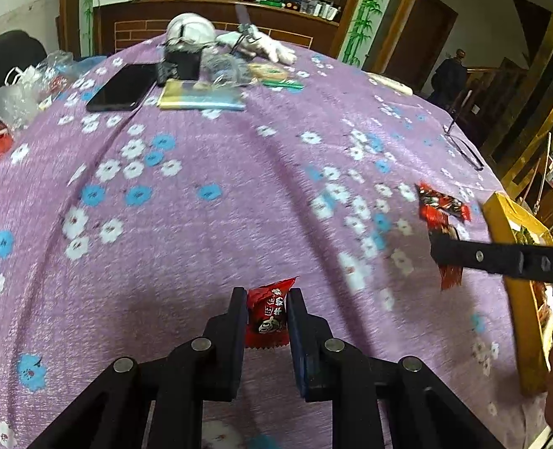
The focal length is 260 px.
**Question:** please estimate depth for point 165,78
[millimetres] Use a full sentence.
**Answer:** From the look of it, point 165,78 is 291 mm from the camera.

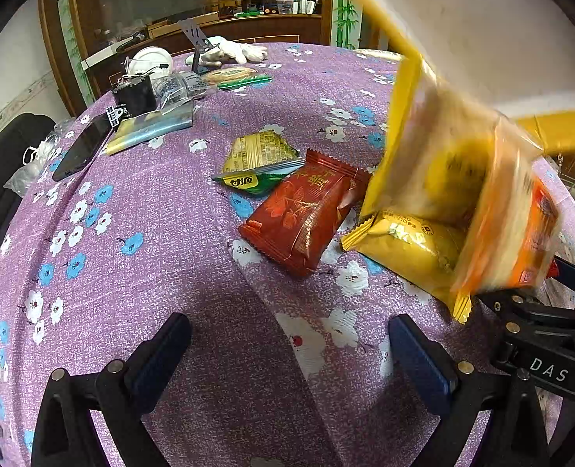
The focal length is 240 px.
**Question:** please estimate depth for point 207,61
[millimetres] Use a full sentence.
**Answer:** From the look of it, point 207,61 is 354 mm from the camera.

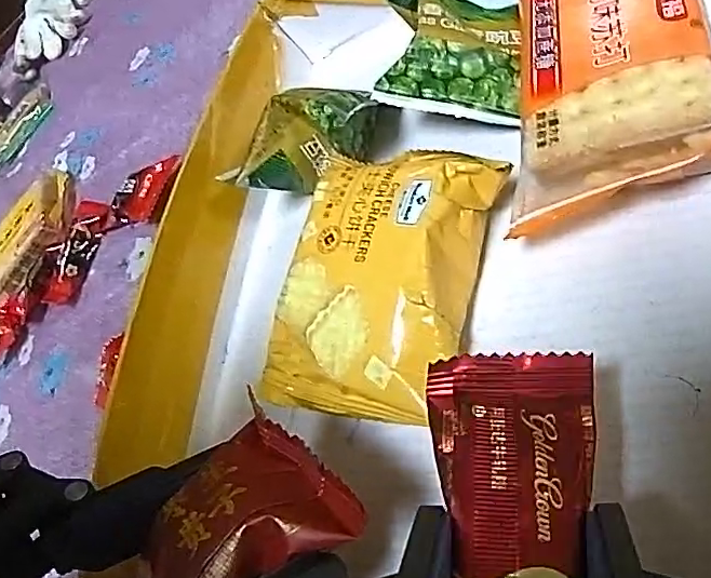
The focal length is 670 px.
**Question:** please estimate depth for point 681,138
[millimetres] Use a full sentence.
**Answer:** From the look of it, point 681,138 is 142 mm from the camera.

